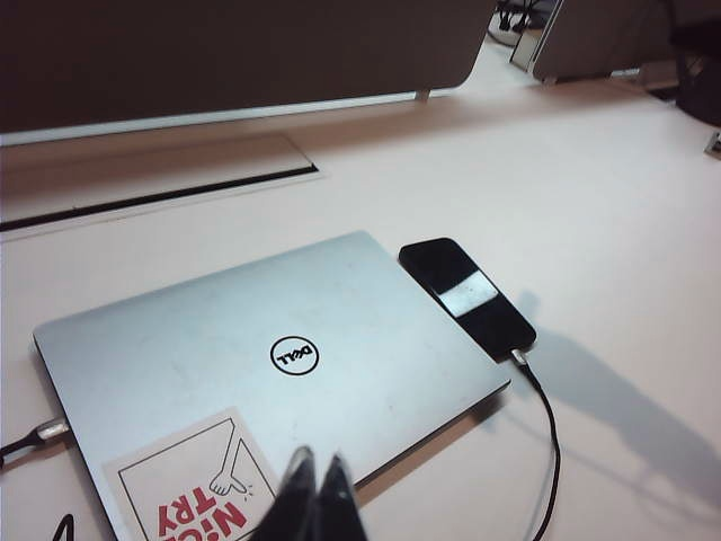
| lens-to-closed silver Dell laptop located at x=258, y=361 distance (centimetres) | 41 |
| the black phone located at x=469, y=295 depth from viewpoint (centimetres) | 54 |
| lens-to-point at x=575, y=487 distance (centimetres) | 41 |
